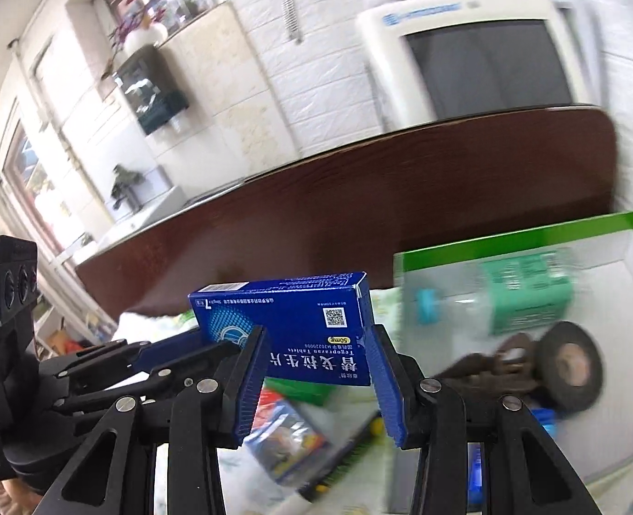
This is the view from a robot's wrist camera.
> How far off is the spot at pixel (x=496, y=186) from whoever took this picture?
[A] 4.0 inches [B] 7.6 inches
B
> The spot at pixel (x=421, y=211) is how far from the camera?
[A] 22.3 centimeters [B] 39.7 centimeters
A
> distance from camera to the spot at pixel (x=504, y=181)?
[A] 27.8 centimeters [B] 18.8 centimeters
B
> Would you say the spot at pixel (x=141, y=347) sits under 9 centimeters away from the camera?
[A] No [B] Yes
A
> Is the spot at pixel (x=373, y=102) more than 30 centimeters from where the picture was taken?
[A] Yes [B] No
A
